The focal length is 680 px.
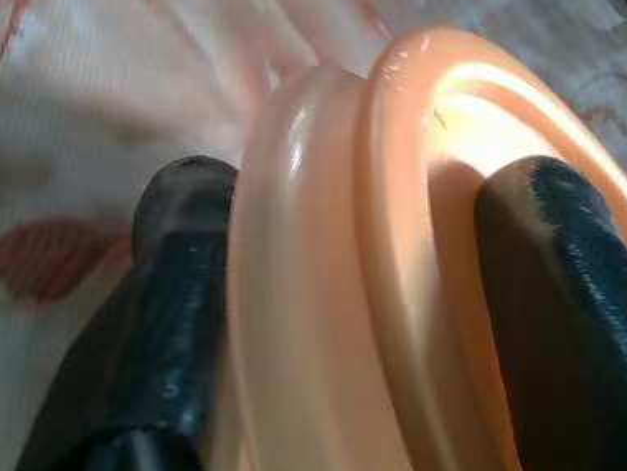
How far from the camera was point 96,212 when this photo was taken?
128 millimetres

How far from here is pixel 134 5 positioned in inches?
6.05

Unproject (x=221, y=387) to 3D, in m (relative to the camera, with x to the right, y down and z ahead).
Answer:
(-0.009, 0.015, 0.067)

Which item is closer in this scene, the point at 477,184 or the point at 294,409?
the point at 294,409

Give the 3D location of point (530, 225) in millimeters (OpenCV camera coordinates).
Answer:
(25, -1, 78)

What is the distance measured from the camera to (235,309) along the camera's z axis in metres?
0.07

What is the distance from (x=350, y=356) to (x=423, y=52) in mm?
57

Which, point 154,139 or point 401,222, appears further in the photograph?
point 154,139

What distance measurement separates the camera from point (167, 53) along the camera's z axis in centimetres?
15.5

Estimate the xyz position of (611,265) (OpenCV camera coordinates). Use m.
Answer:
(0.030, 0.003, 0.068)

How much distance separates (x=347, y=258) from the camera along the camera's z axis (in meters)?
0.07

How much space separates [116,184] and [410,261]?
0.258ft

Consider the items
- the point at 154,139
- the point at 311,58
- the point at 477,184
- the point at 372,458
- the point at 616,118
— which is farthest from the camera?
the point at 616,118

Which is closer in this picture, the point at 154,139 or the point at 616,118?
the point at 154,139

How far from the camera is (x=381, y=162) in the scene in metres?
0.08

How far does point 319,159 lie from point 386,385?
0.094 ft

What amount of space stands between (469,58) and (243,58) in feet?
0.24

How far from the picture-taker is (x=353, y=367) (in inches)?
2.75

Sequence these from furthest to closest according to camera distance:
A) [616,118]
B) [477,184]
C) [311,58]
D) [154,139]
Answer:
[616,118] > [311,58] > [154,139] > [477,184]

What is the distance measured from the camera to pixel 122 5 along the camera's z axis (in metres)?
0.15

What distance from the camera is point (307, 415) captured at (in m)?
0.07
